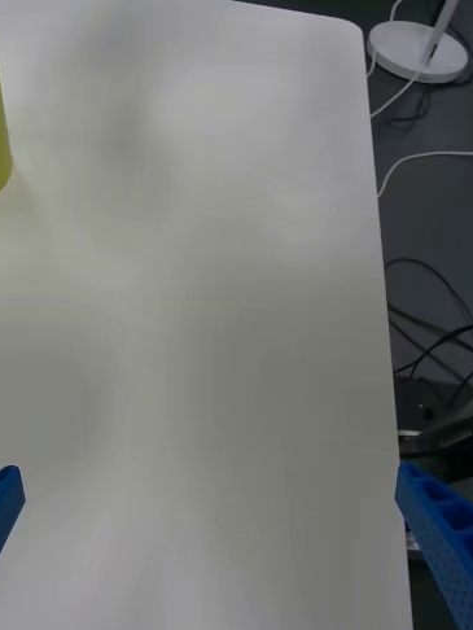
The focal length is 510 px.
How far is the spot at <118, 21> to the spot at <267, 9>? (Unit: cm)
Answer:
approximately 25.6 cm
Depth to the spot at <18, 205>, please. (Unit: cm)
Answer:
approximately 55.1 cm
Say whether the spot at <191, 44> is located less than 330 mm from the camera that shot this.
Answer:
no
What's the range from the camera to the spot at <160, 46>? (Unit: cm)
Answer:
approximately 78.3 cm
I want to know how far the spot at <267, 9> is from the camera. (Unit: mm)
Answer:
approximately 886 mm
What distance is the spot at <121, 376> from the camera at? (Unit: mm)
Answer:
approximately 439 mm
